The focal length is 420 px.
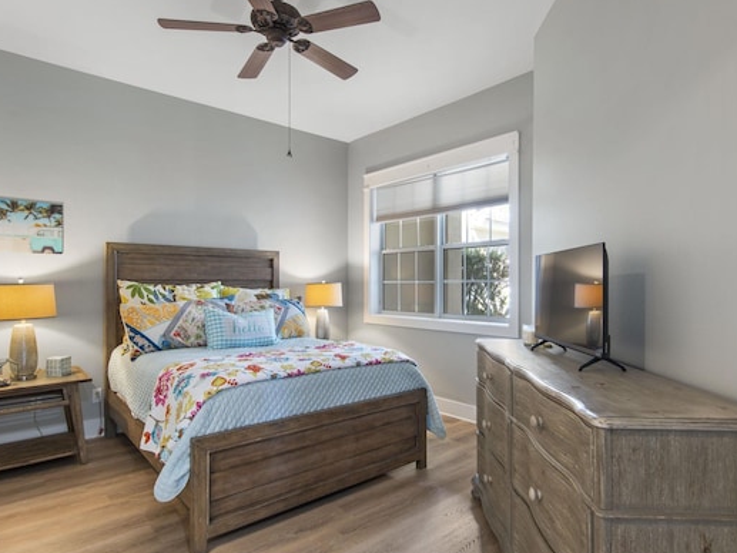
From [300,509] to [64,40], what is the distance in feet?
11.0

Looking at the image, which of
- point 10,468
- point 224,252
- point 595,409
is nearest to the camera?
point 595,409

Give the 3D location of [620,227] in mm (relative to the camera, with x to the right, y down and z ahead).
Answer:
(1108, -214, 1847)

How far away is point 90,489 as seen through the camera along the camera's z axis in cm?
242

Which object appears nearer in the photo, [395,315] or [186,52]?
[186,52]

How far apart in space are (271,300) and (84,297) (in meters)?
1.42

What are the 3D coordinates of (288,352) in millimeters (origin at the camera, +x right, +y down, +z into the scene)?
(-503, 484, 2629)

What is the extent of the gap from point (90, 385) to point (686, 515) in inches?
146

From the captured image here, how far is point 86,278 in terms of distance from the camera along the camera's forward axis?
128 inches

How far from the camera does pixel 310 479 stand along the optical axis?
220 centimetres

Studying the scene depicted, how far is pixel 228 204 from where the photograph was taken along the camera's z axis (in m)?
4.03

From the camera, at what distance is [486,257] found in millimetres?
3719

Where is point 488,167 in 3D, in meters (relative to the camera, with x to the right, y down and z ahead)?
(1.03, -0.93, 3.62)

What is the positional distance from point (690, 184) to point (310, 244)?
363cm

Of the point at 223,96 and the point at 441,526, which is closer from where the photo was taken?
the point at 441,526

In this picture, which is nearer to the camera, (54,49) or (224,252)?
(54,49)

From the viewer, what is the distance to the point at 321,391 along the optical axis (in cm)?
225

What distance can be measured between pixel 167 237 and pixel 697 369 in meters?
3.71

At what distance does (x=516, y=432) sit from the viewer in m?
1.62

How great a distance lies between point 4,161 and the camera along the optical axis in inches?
116

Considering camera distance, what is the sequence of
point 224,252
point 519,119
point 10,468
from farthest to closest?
point 224,252, point 519,119, point 10,468

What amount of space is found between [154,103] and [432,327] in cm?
313

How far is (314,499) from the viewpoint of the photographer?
224 cm
